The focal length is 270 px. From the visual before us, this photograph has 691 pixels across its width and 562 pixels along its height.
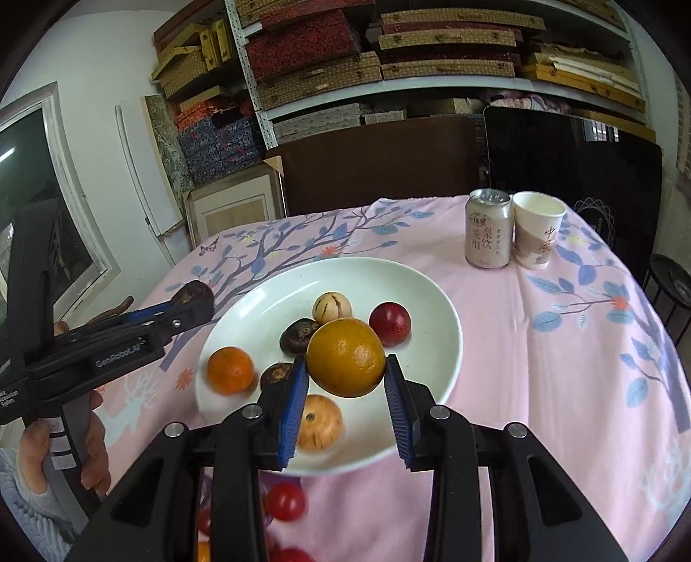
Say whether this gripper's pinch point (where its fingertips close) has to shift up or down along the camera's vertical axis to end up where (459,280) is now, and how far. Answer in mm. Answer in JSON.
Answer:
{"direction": "up", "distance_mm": 54}

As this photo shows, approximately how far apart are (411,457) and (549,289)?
29.2cm

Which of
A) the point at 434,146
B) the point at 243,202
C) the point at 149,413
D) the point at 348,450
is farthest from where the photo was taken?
the point at 243,202

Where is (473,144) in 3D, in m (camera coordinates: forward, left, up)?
(0.814, -0.483, 0.575)

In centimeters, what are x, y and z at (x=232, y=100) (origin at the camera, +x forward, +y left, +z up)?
(118.8, 70.0, 118.1)

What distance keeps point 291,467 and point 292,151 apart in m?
1.161

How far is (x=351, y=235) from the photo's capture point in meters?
0.438

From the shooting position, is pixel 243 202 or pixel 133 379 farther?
pixel 243 202

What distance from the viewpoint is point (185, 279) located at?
479 mm

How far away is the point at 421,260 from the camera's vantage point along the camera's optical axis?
13.80 inches

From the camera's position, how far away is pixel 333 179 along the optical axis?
1.045 meters

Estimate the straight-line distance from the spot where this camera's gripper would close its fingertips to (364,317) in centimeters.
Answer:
15.6

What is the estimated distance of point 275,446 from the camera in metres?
0.063

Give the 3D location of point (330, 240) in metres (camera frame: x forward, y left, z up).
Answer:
(0.446, 0.029, 0.093)

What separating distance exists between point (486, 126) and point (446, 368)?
0.918 meters

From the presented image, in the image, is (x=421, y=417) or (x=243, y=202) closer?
(x=421, y=417)

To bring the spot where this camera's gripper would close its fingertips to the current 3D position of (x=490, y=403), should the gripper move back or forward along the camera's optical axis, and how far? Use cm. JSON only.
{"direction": "forward", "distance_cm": 5.0}

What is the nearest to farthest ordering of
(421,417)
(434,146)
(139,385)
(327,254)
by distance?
1. (421,417)
2. (139,385)
3. (327,254)
4. (434,146)

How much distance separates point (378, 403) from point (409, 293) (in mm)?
124

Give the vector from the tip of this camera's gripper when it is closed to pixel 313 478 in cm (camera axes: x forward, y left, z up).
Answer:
(3.7, 2.7, -10.3)

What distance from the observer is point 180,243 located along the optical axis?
1.308m

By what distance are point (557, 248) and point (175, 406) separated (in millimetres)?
535

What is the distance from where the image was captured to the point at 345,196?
3.518 feet

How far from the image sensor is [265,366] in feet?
0.845

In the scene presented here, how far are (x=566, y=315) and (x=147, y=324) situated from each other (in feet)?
1.144

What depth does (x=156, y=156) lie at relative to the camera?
3.359 feet

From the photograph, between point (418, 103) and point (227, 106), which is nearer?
point (418, 103)
